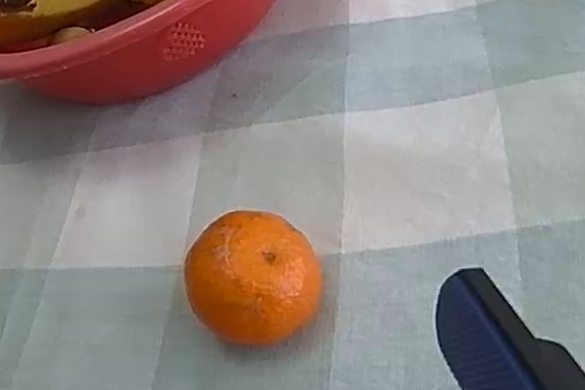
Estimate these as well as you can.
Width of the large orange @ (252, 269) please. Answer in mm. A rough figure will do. 36 mm.
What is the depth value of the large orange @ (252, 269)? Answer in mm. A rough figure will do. 159 mm.
